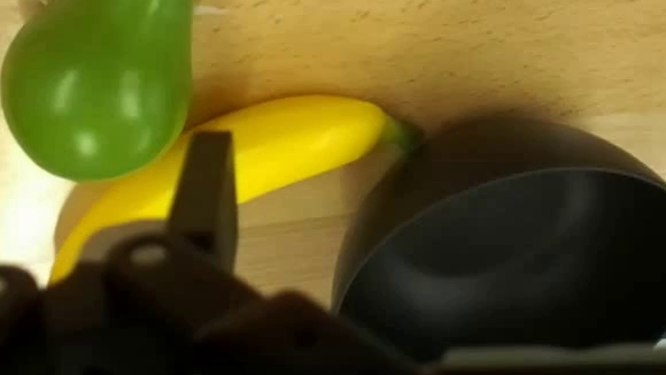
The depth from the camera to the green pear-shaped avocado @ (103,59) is 10.6 in.
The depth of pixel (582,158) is 13.4 in.
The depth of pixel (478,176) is 13.3 in.
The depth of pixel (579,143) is 13.9 in.
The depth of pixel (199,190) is 5.3 in.
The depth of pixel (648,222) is 15.3 in.
